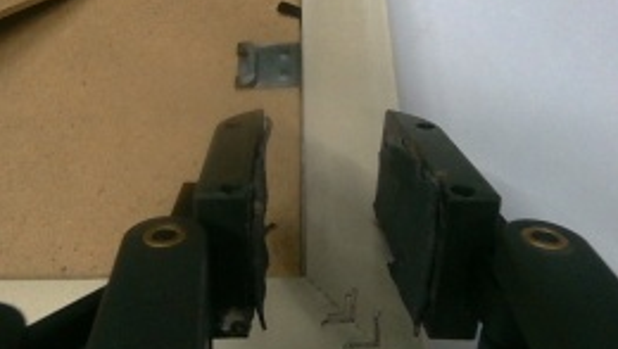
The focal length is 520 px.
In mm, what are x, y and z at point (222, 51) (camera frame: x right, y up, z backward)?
(-25, 35, -144)

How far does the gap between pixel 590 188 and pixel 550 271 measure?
0.263 ft

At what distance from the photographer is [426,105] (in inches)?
5.69

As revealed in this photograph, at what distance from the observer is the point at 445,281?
3.02 inches

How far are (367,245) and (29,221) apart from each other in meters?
0.07

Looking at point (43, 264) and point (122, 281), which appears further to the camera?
point (43, 264)

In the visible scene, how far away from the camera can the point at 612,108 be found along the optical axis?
5.61 inches

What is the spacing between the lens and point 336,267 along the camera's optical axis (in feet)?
0.33

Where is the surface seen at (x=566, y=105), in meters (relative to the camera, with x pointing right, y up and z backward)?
(0.069, 0.019, -0.143)

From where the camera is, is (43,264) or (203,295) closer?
(203,295)

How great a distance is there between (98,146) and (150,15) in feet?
0.17

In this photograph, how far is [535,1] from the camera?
0.16 metres

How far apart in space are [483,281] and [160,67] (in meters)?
0.10

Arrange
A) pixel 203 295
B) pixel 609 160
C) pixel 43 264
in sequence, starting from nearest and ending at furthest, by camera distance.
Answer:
1. pixel 203 295
2. pixel 43 264
3. pixel 609 160

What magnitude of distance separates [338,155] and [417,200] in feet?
0.12

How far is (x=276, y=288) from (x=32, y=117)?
3.33 inches

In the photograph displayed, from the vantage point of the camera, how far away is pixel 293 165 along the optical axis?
0.384 feet

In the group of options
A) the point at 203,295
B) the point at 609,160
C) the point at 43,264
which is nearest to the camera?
the point at 203,295

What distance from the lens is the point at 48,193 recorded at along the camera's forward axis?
11.8 cm

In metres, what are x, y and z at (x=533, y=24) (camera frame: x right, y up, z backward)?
(0.066, 0.045, -0.155)

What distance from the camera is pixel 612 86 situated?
14.5cm

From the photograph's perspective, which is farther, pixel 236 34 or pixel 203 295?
pixel 236 34

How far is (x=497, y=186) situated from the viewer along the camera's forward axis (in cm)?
13.5
